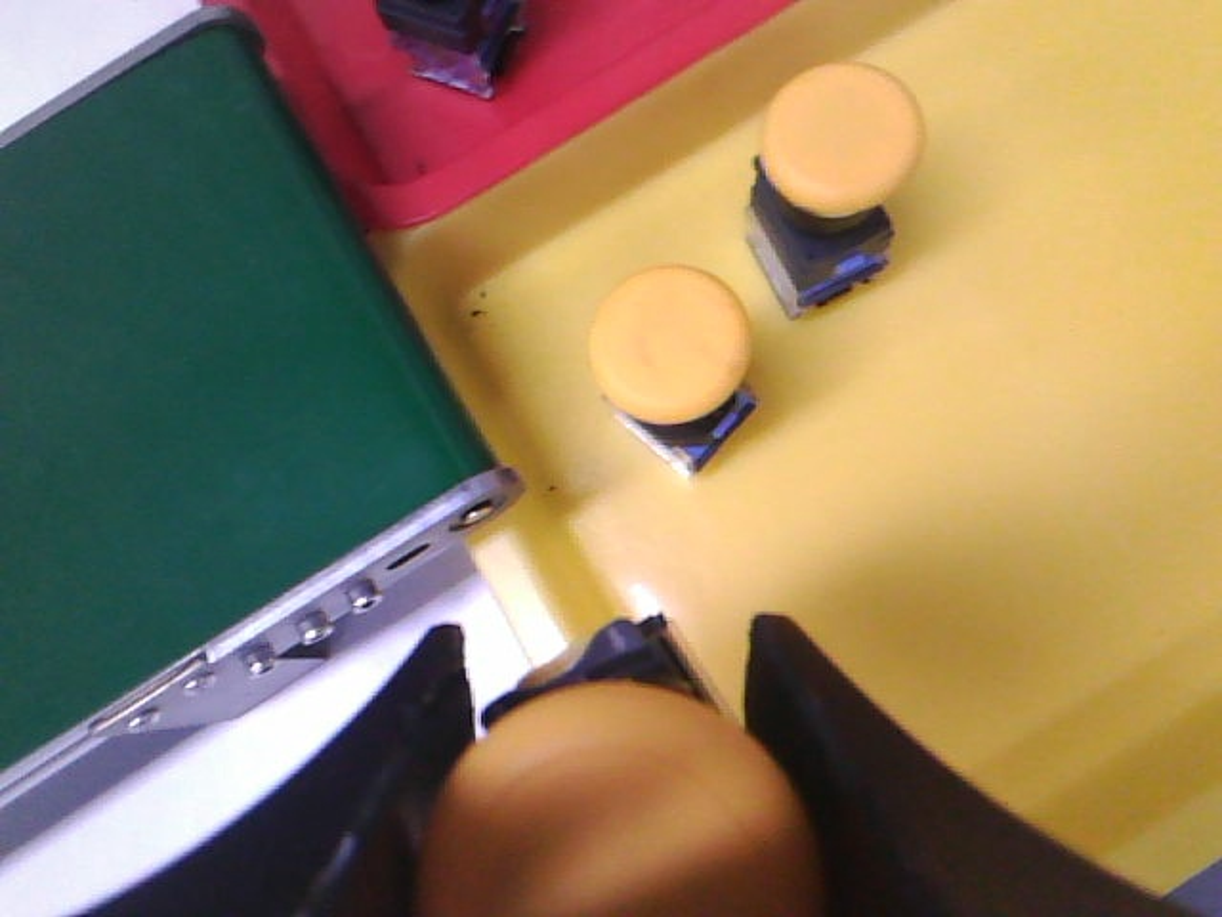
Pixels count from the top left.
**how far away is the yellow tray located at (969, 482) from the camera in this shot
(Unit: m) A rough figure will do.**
Its depth is about 0.28m.

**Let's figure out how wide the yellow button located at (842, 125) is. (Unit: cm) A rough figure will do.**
The yellow button located at (842, 125): about 4cm.

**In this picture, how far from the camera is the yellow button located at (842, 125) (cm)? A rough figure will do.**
Close to 22cm.

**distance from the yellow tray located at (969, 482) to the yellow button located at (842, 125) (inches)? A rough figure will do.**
It comes to 4in.

